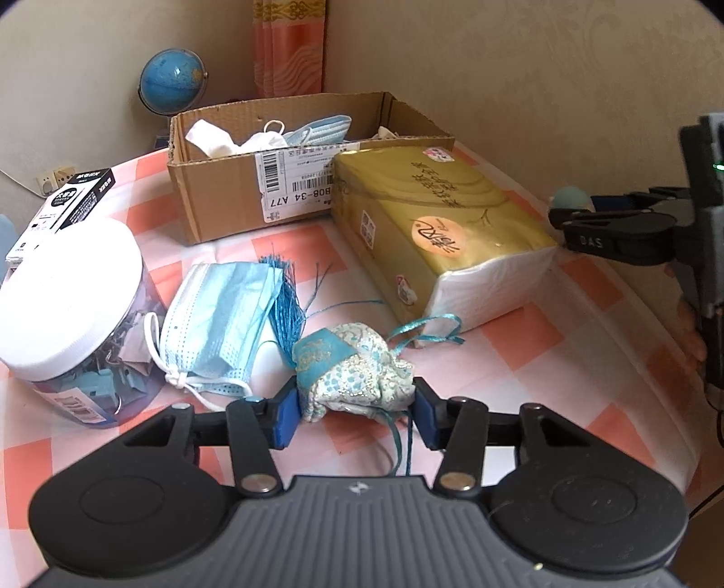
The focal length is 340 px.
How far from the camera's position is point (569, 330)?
20.6cm

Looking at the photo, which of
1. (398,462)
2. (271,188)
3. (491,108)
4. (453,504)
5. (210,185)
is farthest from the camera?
(491,108)

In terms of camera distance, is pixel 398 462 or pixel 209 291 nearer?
pixel 398 462

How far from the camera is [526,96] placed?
294mm

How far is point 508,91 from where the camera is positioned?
0.31 meters

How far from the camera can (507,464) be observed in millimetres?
144

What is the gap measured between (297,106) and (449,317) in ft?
0.88

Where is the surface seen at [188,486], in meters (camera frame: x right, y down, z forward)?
(-0.034, 0.036, 0.054)

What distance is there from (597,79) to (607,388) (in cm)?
28.1

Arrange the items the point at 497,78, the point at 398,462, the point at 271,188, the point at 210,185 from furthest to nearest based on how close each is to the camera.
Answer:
1. the point at 497,78
2. the point at 271,188
3. the point at 210,185
4. the point at 398,462

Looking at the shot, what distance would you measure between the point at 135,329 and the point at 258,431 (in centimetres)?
9.5

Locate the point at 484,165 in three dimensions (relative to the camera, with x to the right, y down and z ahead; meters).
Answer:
(0.155, -0.171, 0.371)

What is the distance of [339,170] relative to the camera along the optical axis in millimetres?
217

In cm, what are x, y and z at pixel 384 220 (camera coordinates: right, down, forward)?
(1.4, -4.5, 18.0)

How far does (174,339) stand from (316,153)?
15.1cm

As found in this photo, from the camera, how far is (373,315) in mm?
203

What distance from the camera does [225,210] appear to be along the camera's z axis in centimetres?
21.8

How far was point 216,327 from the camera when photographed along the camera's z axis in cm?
15.2

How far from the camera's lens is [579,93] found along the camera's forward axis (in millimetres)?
233

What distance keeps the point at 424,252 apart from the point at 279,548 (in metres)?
0.14

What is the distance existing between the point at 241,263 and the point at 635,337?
29.9 cm

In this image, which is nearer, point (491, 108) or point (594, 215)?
point (594, 215)

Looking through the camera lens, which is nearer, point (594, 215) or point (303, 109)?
point (594, 215)
